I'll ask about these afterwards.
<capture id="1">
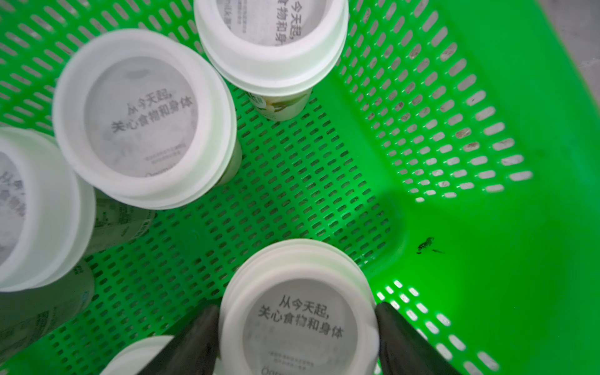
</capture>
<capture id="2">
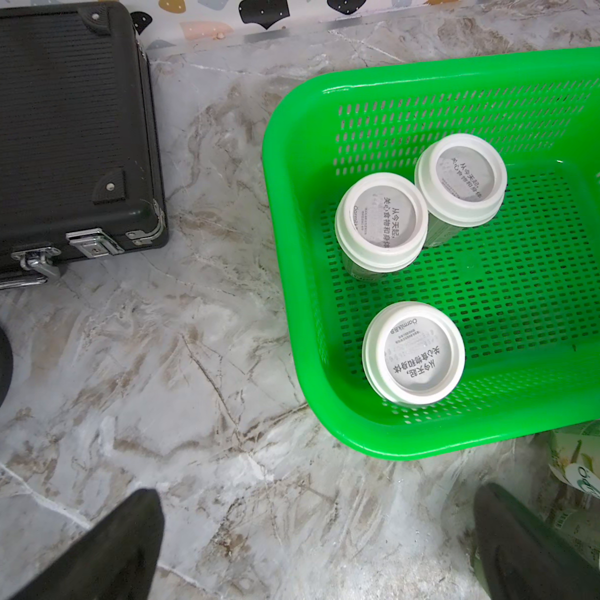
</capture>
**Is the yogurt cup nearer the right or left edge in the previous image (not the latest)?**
Left.

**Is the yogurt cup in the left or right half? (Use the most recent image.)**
Right.

